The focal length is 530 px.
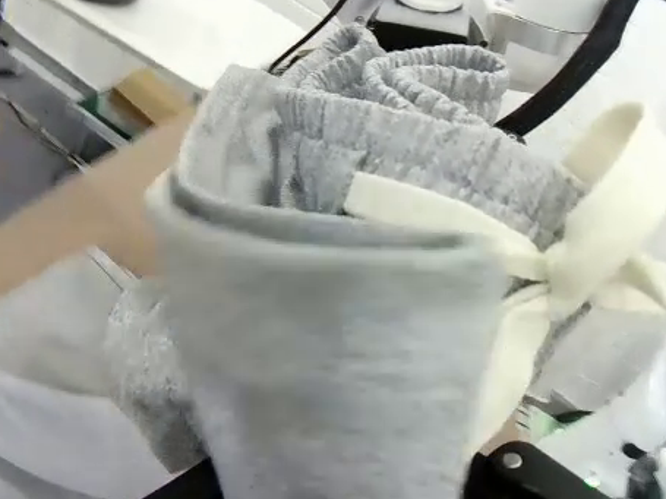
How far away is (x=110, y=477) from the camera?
1.061ft

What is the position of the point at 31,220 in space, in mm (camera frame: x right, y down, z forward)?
(-275, -24, 429)

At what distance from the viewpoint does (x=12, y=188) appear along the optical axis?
1.366 metres

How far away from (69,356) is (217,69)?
58.4 centimetres

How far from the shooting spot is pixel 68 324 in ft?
1.261

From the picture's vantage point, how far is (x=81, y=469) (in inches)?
12.41

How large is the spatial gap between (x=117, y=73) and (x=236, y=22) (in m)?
0.778

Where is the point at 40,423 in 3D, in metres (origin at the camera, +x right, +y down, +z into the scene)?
(-0.202, 0.126, 0.318)

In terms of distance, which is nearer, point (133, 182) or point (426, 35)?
point (426, 35)

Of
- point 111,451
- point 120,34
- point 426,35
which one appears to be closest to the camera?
point 426,35

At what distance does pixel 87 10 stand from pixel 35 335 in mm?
634

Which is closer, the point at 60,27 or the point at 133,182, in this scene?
the point at 133,182

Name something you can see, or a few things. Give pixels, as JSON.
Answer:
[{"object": "white drawstring", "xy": [603, 226]}]

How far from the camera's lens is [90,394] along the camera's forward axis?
1.172 ft

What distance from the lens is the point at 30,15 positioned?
4.972ft

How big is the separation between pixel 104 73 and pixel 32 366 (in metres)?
1.504

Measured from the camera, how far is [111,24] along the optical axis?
75.3cm

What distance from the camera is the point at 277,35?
1056 millimetres
